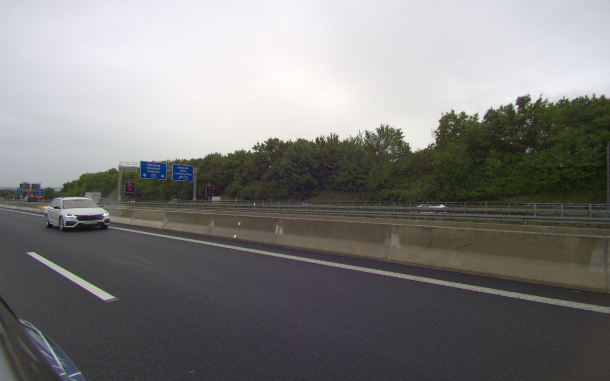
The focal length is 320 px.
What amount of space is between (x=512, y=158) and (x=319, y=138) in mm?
33074

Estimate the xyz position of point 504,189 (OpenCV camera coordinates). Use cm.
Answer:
(2416, 4, 3759)

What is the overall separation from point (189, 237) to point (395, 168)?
41.6 m

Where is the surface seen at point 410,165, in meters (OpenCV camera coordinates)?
(16.61, -3.54, 47.61)

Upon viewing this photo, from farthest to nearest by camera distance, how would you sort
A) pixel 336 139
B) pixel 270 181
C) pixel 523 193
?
1. pixel 270 181
2. pixel 336 139
3. pixel 523 193

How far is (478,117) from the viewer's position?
1712 inches

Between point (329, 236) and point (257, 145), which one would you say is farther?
point (257, 145)

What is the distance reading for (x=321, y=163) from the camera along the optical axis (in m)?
57.0

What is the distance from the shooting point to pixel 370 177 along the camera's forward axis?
4815 centimetres

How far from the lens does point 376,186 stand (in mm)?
47580

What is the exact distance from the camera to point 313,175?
56.3 m

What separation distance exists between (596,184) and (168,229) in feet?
139

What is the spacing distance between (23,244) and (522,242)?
13.6 m

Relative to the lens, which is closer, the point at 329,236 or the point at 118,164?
the point at 329,236

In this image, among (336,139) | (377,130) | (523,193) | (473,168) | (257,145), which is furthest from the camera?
(257,145)

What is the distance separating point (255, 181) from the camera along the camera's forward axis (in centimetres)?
6997

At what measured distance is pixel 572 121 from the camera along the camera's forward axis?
36.0 meters

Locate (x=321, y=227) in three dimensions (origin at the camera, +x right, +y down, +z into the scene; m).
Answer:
(0.57, 0.96, 8.32)

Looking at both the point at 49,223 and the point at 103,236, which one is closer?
the point at 103,236

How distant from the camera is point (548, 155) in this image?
35.4 meters

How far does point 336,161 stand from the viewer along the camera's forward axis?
56.1m

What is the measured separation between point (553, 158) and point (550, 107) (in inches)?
229

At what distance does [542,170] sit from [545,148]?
10.9 ft
